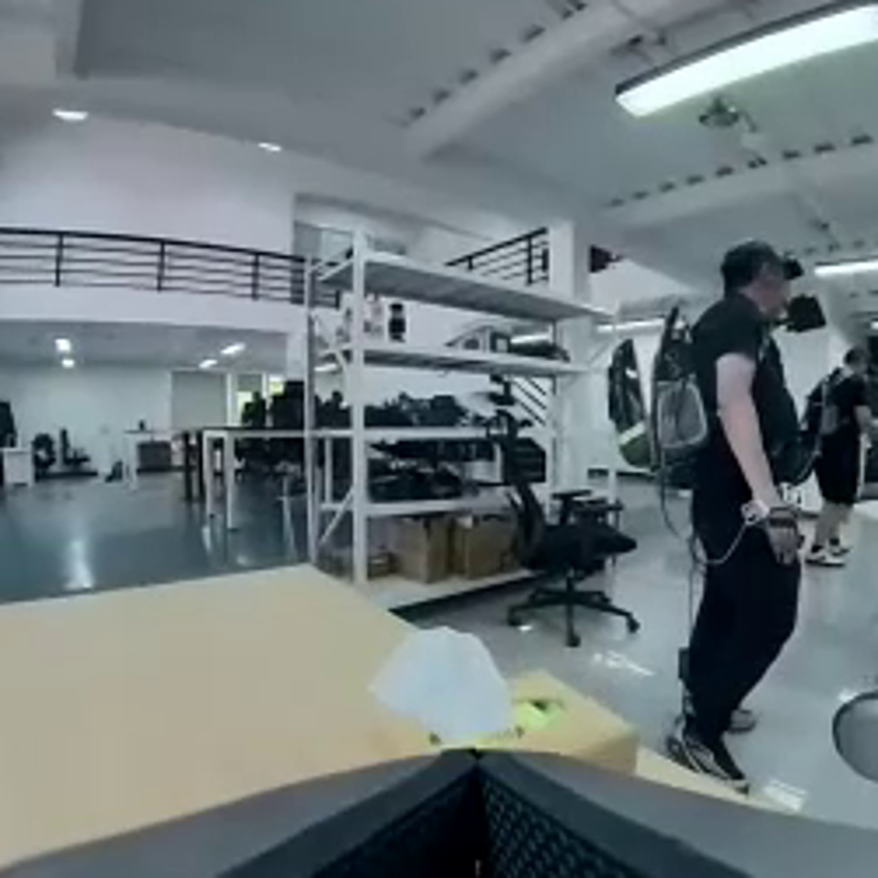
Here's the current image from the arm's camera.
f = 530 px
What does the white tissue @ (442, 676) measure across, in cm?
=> ~9.5 centimetres
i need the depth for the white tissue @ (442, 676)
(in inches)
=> ~14.3 inches
